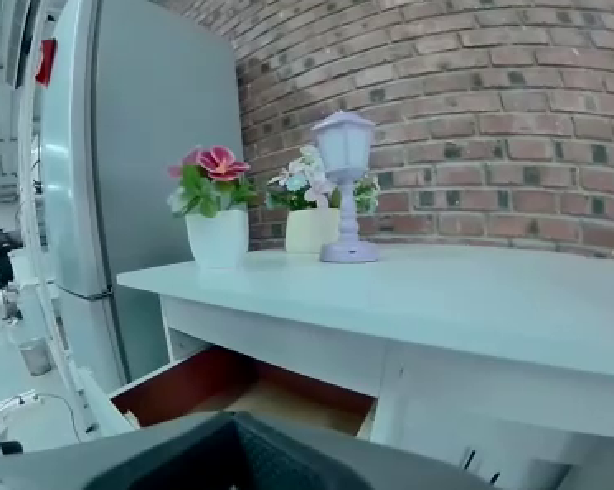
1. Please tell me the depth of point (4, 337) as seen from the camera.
Around 126.5 cm.
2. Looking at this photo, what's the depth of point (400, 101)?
Maybe 66.5 cm.
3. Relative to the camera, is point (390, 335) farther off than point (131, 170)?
nope
